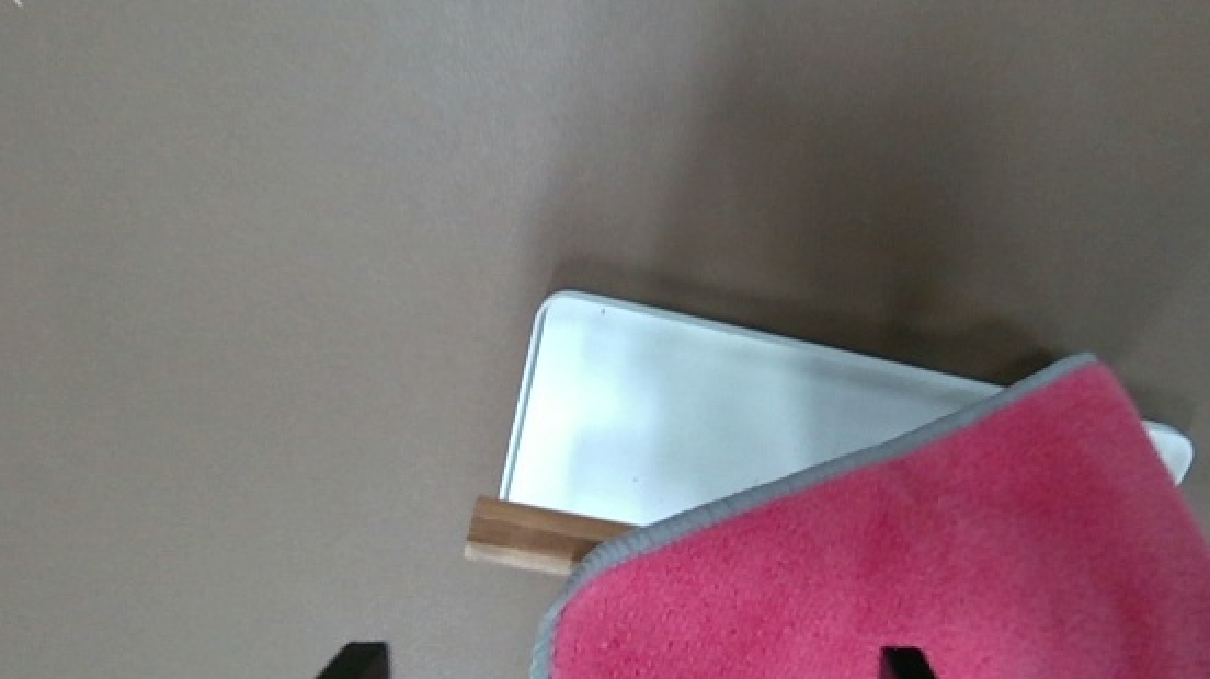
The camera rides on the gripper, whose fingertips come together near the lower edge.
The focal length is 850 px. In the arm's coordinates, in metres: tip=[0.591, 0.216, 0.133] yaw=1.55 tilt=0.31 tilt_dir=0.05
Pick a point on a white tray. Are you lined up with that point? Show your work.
White tray: pixel (656, 412)
Where the gripper would land: (640, 586)
Offset right in the picture: about 0.002 m
Offset up in the picture: about -0.015 m, ignoring height (the point only appears above the landing spot because of the viewpoint)
Picture right, in the arm's axes = (cos(yaw), sin(yaw)) = (cos(1.55), sin(1.55)) = (0.021, 1.000)
Picture up, in the arm's axes = (-sin(yaw), cos(yaw)) = (-1.000, 0.021)
Move = offset right * picture right + offset up * picture up = 0.002 * (0.021, 1.000) + (-0.015) * (-1.000, 0.021) = (0.015, 0.002) m
New position = tip + move = (0.591, 0.216) + (0.015, 0.002) = (0.606, 0.218) m
Distance to move = sqrt(0.015^2 + 0.002^2) = 0.015 m
Lined up (within 0.02 m)? 0.015 < 0.02, so yes
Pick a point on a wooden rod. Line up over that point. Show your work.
Wooden rod: pixel (511, 533)
Where the gripper would land: (640, 586)
Offset right in the picture: about -0.029 m
Offset up in the picture: about 0.007 m
Picture right, in the arm's axes = (cos(yaw), sin(yaw)) = (cos(1.55), sin(1.55)) = (0.021, 1.000)
Picture up, in the arm's axes = (-sin(yaw), cos(yaw)) = (-1.000, 0.021)
Move = offset right * picture right + offset up * picture up = -0.029 * (0.021, 1.000) + 0.007 * (-1.000, 0.021) = (-0.008, -0.029) m
New position = tip + move = (0.591, 0.216) + (-0.008, -0.029) = (0.583, 0.187) m
Distance to move = sqrt((-0.008)^2 + (-0.029)^2) = 0.030 m
Lined up before moving (within 0.02 m)? 0.030 >= 0.02, so no
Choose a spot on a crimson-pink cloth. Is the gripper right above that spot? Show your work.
Crimson-pink cloth: pixel (1018, 542)
Where the gripper would land: (640, 586)
Offset right in the picture: about 0.095 m
Offset up in the picture: about -0.010 m, ignoring height (the point only appears above the landing spot because of the viewpoint)
Picture right, in the arm's axes = (cos(yaw), sin(yaw)) = (cos(1.55), sin(1.55)) = (0.021, 1.000)
Picture up, in the arm's axes = (-sin(yaw), cos(yaw)) = (-1.000, 0.021)
Move = offset right * picture right + offset up * picture up = 0.095 * (0.021, 1.000) + (-0.010) * (-1.000, 0.021) = (0.012, 0.095) m
New position = tip + move = (0.591, 0.216) + (0.012, 0.095) = (0.603, 0.311) m
Distance to move = sqrt(0.012^2 + 0.095^2) = 0.096 m
Lined up (within 0.02 m)? 0.096 >= 0.02, so no
